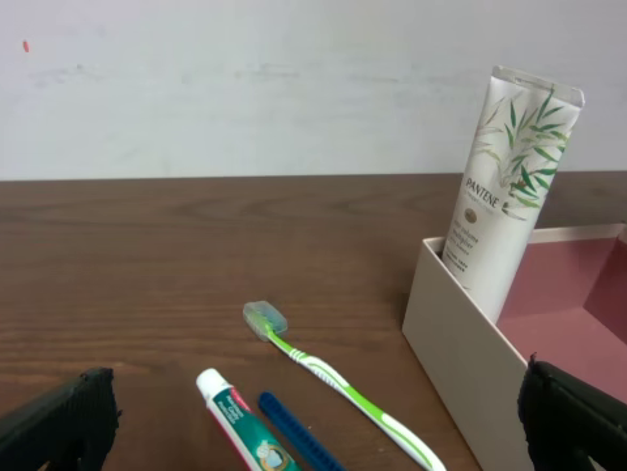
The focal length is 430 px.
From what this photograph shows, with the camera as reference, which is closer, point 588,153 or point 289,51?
point 289,51

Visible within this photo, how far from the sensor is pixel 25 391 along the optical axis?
28.5cm

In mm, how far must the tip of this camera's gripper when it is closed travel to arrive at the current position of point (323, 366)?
223

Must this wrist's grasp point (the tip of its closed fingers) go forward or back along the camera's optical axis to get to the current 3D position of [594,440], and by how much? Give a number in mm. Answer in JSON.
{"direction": "back", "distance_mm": 24}

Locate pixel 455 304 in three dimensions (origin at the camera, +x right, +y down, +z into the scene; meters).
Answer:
(0.090, 0.043, 0.269)

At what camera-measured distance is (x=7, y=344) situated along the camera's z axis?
0.320m

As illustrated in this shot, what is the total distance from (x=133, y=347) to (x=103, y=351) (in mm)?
22

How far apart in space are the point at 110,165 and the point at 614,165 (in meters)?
0.812

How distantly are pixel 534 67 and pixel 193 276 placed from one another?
555mm

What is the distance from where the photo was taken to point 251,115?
0.575 m

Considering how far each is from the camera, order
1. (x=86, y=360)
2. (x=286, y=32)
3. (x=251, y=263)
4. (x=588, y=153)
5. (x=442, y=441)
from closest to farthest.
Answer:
1. (x=442, y=441)
2. (x=86, y=360)
3. (x=251, y=263)
4. (x=286, y=32)
5. (x=588, y=153)

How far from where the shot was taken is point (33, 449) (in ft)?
0.220

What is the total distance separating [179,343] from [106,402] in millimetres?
254

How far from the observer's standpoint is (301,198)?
0.569 meters

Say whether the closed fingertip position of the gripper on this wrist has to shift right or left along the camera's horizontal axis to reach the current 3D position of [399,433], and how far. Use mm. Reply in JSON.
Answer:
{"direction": "right", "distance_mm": 55}

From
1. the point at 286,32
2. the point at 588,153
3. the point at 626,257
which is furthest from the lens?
the point at 588,153

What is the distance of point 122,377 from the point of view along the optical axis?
0.300 m

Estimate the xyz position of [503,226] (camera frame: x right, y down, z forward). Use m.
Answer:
(0.112, -0.005, 0.249)

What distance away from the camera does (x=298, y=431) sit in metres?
0.264

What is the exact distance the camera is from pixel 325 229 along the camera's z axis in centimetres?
50.0

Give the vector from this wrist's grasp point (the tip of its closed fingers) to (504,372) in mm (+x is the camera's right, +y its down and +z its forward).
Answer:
(103, 39, 130)

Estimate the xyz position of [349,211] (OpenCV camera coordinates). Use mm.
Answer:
(46, -31, 543)

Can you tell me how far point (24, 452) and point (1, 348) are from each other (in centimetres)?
31.9

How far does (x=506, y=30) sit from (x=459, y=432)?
1.737 ft

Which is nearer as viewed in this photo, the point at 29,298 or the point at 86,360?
the point at 86,360

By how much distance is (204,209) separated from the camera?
523mm
